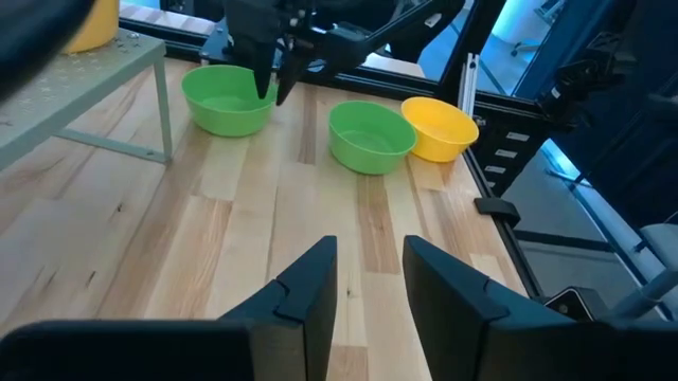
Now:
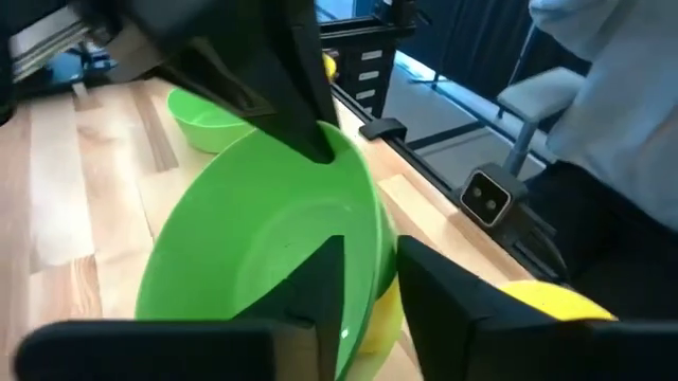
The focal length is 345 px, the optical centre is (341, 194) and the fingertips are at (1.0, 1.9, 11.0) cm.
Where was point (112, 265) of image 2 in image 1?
[240, 216]
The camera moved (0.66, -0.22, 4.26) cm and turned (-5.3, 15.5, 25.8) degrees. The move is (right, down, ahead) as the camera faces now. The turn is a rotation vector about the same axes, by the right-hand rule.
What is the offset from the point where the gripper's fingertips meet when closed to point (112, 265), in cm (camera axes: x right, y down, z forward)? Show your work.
Match in image 1: (240, 216)
Lens distortion: small, but the point shifts too little to triangulate reliably
Depth ≈ 27.4 cm
Right of the camera ≈ -18.4 cm
Down from the camera ≈ 5.7 cm
Offset = (right, down, depth) - fingertips = (-18.4, 5.7, 27.4) - (1.0, 1.9, 11.0) = (-19.4, 3.8, 16.4) cm
Would closing now pinch that exact spot? no
